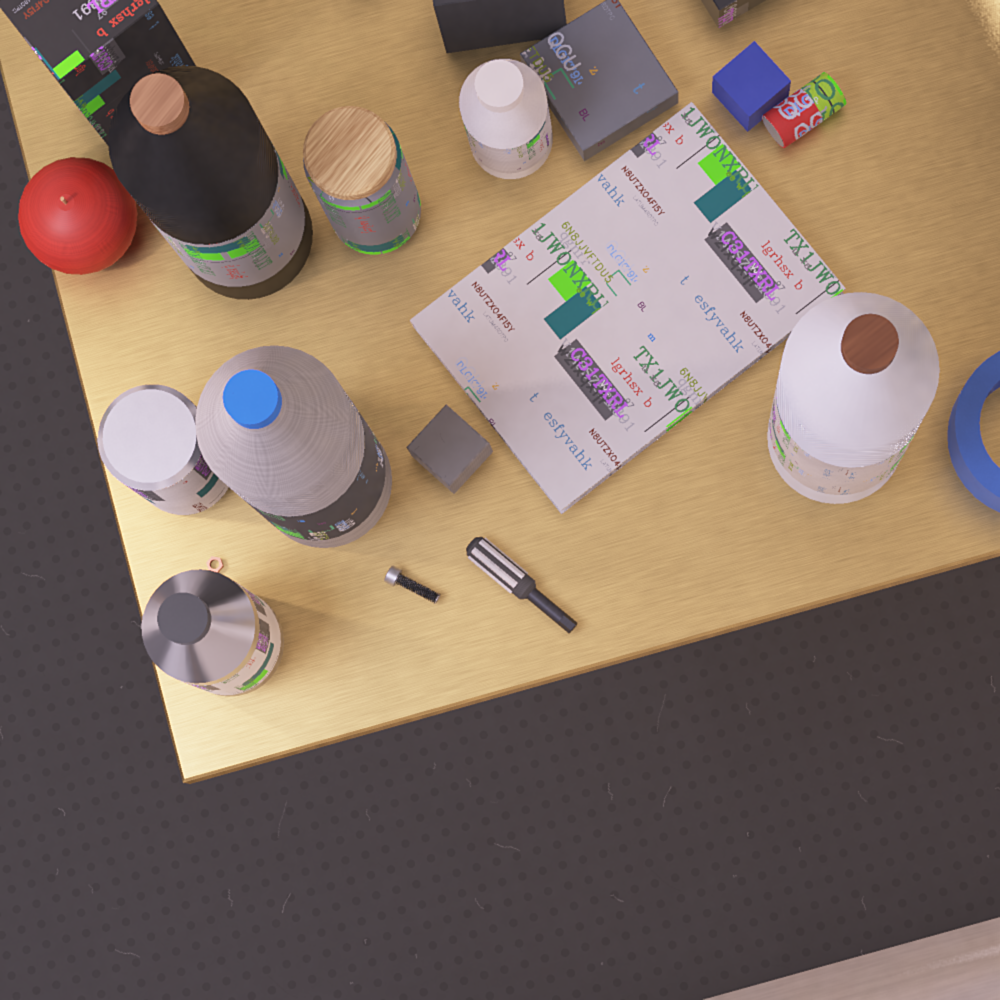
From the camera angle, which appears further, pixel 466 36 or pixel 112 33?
pixel 466 36

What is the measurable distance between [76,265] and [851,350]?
21.99 inches

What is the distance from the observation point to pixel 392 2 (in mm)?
1781

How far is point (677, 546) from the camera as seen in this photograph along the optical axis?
1.72 metres

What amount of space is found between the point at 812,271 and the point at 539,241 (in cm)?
17.8

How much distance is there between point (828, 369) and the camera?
1450mm

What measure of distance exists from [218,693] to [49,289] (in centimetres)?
107.3

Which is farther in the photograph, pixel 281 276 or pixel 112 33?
pixel 281 276

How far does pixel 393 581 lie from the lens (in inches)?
67.50

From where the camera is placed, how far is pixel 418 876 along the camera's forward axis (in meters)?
2.57

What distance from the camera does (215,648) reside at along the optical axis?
158.4 cm

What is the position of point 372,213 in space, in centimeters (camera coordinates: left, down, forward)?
(7.9, -17.8, 164.9)

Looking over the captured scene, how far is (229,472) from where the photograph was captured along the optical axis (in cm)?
149.4

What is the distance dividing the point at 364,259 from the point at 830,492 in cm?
34.7

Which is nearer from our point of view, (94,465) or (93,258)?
(93,258)

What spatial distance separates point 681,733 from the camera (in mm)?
2572

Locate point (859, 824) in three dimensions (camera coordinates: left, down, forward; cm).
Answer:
(-34.5, 31.1, 254.9)
